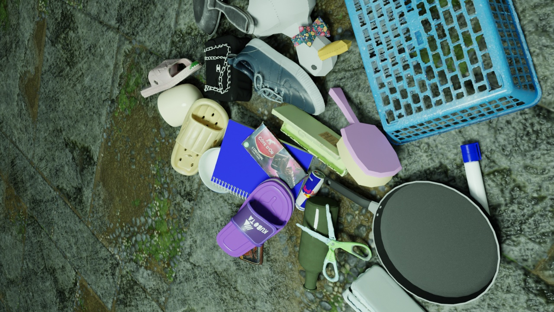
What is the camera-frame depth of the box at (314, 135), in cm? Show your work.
Edge pixels: (271, 112), (346, 168)
True span parallel to the image plane ≈ 19.7 cm
Span in the image = √((346 - 271)² + (168 - 112)²) = 94 px
Focal length ≈ 400 px
Distance from the camera = focal length × true span / span in the image = 400 × 19.7 / 94 = 83.8 cm
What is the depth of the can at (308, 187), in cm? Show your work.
Edge pixels: (321, 171), (296, 207)
True span parallel to the image plane ≈ 9.6 cm
Span in the image = √((321 - 296)² + (207 - 171)²) = 44 px
Distance from the camera = focal length × true span / span in the image = 400 × 9.6 / 44 = 87.3 cm
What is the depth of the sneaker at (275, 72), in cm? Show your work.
Edge pixels: (230, 54), (320, 113)
True span parallel to the image plane ≈ 22.7 cm
Span in the image = √((320 - 230)² + (113 - 54)²) = 108 px
Distance from the camera = focal length × true span / span in the image = 400 × 22.7 / 108 = 84.1 cm
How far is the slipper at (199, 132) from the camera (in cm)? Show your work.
Edge pixels: (215, 101), (183, 174)
True span parallel to the image plane ≈ 20.6 cm
Span in the image = √((215 - 183)² + (174 - 101)²) = 80 px
Distance from the camera = focal length × true span / span in the image = 400 × 20.6 / 80 = 103.0 cm
